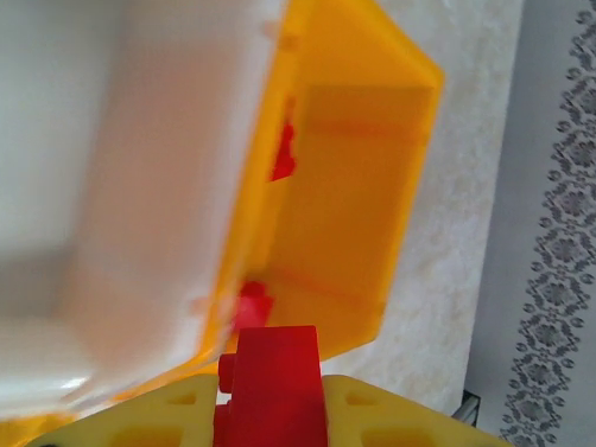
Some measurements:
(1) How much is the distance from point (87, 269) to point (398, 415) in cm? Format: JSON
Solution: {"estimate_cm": 14}
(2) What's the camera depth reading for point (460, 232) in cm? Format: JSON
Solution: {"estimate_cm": 51}
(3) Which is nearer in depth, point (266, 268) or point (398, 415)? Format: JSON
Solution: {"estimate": "point (398, 415)"}
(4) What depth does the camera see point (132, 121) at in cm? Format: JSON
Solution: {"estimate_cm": 17}
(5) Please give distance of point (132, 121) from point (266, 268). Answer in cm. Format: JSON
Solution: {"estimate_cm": 13}
